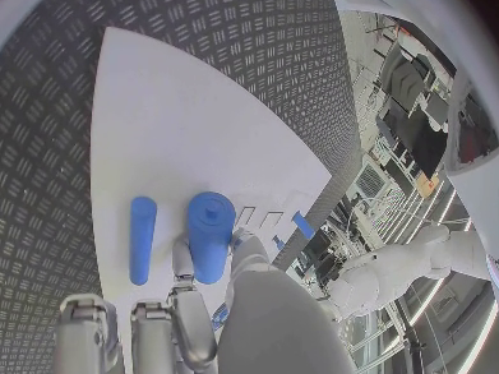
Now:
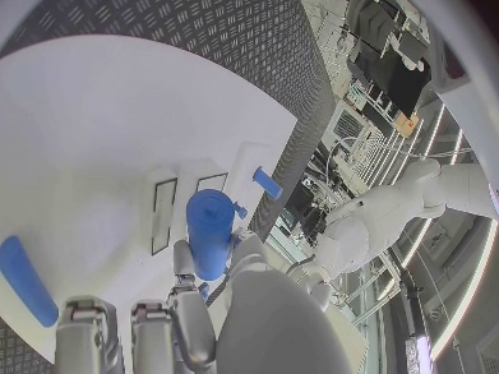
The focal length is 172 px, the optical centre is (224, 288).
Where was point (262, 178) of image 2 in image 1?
[299, 220]
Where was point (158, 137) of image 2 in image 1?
[250, 172]
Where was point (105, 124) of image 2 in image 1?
[227, 151]
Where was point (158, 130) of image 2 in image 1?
[251, 168]
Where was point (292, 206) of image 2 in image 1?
[310, 249]
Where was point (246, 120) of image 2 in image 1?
[299, 173]
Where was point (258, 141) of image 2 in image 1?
[301, 189]
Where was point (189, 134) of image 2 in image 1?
[265, 176]
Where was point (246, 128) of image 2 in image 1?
[297, 179]
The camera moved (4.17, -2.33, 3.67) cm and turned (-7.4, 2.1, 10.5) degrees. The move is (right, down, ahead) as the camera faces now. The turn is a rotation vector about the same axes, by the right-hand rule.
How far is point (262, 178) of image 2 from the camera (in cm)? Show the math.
In image 1: (299, 220)
Lens distortion: too large to triangulate
Depth ≈ 21.0 cm
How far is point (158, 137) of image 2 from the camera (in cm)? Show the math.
In image 1: (250, 172)
Lens distortion: too large to triangulate
Depth ≈ 8.7 cm
